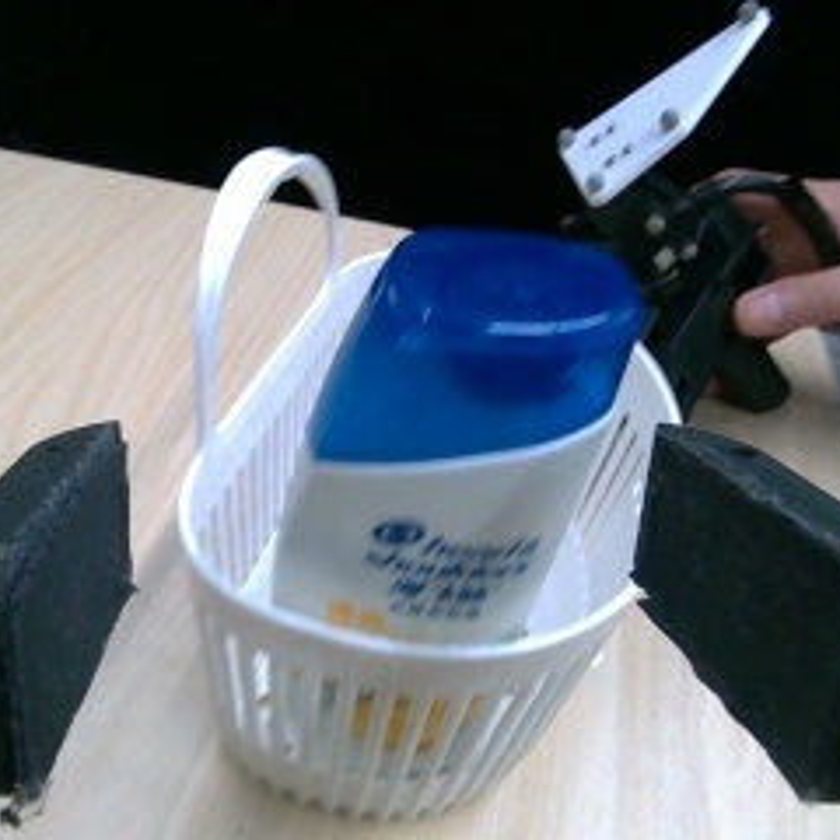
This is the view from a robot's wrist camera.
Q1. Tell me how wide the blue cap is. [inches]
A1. 2 inches

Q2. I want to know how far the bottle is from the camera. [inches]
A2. 5 inches

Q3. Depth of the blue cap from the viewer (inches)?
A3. 5 inches

